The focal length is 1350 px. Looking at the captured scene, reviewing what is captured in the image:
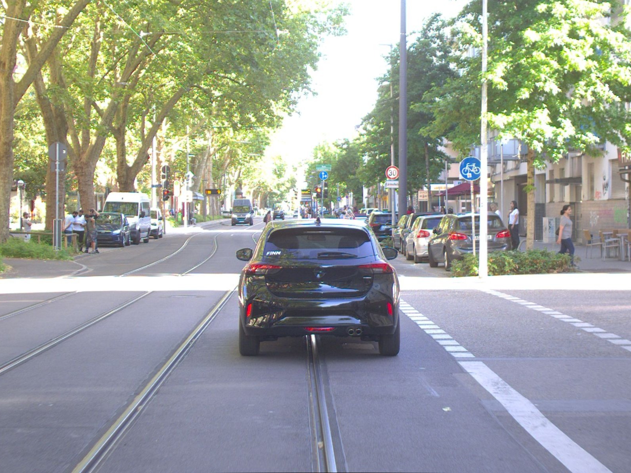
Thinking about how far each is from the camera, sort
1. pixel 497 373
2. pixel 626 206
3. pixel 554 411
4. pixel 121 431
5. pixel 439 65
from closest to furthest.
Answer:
pixel 121 431, pixel 554 411, pixel 497 373, pixel 626 206, pixel 439 65

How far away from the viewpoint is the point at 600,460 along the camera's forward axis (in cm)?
870

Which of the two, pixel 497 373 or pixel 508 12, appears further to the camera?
pixel 508 12

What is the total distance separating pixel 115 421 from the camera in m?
9.87

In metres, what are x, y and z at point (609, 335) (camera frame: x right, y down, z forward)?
(3.60, 1.20, 16.53)

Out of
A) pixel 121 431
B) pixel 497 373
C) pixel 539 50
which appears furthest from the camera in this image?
pixel 539 50

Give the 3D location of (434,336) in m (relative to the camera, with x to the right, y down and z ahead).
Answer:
(1.46, 1.22, 16.50)

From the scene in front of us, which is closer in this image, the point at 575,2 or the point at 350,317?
the point at 350,317

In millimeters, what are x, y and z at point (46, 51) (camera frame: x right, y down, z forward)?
(-11450, -7826, 57557)

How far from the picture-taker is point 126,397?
1120 cm

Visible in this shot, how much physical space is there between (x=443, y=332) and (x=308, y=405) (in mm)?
6582

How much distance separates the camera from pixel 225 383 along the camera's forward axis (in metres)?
11.9

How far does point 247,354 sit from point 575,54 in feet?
65.1

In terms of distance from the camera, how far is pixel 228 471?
314 inches

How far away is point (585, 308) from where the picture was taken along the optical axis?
20880 mm

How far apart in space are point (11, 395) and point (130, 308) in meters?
10.6

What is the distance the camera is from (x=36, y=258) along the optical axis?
4160cm

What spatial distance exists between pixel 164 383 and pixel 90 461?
360cm

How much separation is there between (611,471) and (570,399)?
2.95 m

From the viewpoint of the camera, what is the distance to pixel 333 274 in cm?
1339

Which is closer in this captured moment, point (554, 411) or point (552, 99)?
point (554, 411)

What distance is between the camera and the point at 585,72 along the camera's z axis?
111ft

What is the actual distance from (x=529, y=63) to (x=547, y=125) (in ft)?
6.48
